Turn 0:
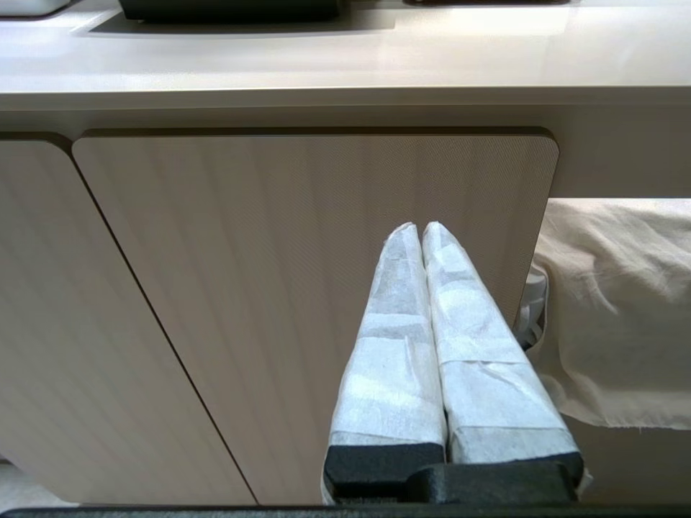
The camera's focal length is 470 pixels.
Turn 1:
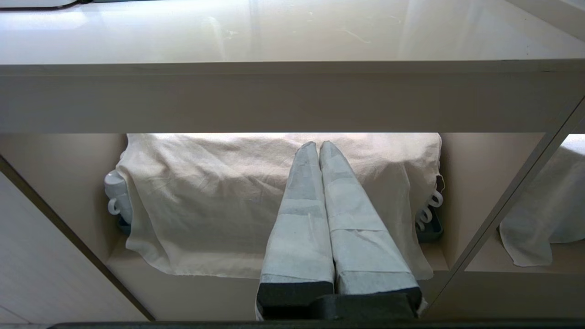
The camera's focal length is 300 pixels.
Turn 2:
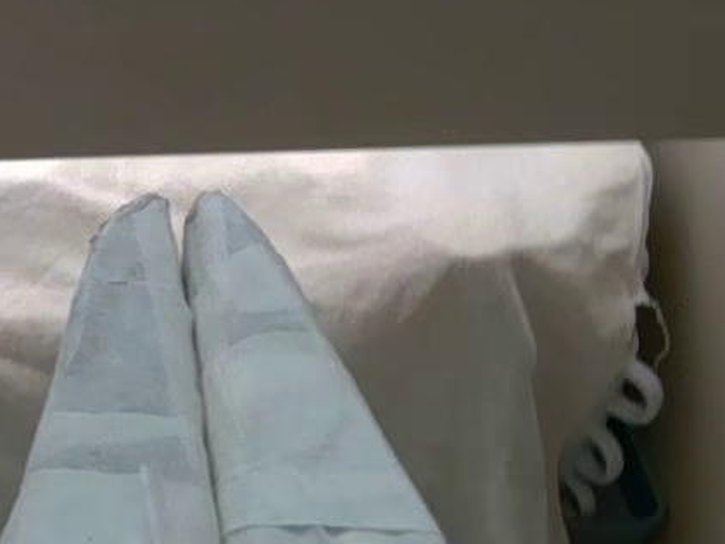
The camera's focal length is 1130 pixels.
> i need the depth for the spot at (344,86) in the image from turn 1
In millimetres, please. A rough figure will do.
356 mm
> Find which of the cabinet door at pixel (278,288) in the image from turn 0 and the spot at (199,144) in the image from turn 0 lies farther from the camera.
the cabinet door at pixel (278,288) in the image from turn 0
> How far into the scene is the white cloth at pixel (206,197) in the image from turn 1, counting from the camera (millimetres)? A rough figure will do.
682 mm
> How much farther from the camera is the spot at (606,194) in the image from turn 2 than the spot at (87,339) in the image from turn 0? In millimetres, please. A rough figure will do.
96 mm
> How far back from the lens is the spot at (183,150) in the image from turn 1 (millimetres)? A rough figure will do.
694 mm
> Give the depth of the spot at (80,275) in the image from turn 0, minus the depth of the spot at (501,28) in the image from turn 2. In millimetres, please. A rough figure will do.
135 mm
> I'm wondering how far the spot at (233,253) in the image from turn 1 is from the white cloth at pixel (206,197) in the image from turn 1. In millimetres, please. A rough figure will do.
153 mm
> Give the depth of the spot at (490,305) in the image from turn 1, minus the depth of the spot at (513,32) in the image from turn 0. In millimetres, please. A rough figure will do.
367 mm
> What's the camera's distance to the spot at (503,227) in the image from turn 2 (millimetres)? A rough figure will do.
670 mm
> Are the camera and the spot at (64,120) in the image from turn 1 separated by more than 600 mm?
no
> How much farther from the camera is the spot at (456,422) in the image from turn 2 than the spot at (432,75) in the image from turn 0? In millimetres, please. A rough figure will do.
299 mm
